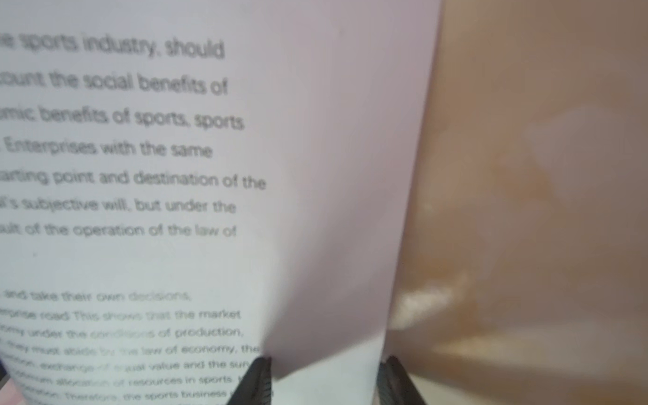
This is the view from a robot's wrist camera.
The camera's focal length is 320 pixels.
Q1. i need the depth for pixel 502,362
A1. 7.8 cm

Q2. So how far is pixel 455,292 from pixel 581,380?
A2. 2.9 cm

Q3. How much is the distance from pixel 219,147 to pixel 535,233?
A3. 6.3 cm

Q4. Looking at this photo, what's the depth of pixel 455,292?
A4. 7.7 cm

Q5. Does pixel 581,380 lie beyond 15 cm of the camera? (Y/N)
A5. N

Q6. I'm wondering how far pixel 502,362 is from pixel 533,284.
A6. 2.4 cm

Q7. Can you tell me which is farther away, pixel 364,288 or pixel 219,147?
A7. pixel 364,288

